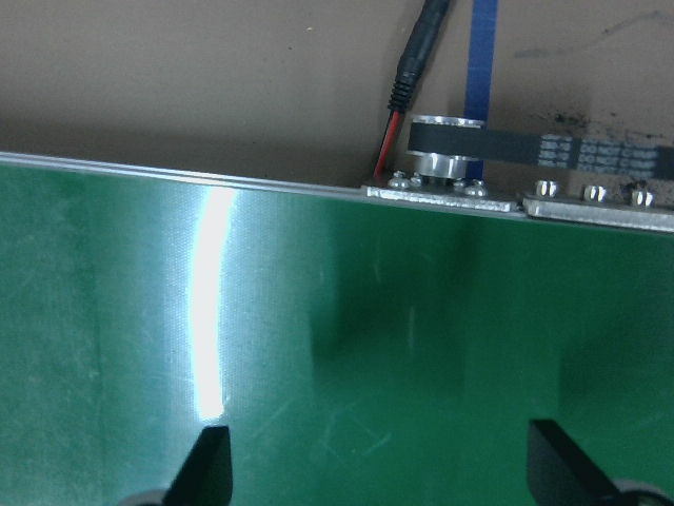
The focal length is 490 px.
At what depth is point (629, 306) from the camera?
14.9 cm

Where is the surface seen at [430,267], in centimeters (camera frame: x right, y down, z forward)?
(2.8, 0.6, 15.6)

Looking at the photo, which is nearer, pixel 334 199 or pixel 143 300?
pixel 334 199

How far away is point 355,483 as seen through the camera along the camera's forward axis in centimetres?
17.9

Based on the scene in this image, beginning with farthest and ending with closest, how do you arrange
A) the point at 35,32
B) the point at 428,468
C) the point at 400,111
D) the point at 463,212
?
the point at 35,32
the point at 400,111
the point at 428,468
the point at 463,212

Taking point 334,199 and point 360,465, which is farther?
point 360,465

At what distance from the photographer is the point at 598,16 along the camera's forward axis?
19.2 cm

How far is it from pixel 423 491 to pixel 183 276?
0.379ft

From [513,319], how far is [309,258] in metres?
0.069

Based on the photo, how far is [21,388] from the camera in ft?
0.641

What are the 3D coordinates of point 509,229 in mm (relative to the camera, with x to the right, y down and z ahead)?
(51, -6, 148)

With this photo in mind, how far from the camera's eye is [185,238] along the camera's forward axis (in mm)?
168

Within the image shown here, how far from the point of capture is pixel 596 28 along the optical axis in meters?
0.193

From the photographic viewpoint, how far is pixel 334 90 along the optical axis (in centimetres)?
21.4

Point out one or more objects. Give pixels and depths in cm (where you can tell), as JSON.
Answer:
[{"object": "pulley", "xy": [448, 160], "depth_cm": 17.4}, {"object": "toothed band", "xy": [590, 153]}, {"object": "green belt", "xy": [317, 349], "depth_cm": 17.0}, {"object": "red-black cable", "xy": [410, 89]}]

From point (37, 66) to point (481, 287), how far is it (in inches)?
9.08

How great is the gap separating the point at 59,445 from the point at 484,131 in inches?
8.09

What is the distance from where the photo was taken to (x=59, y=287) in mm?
182
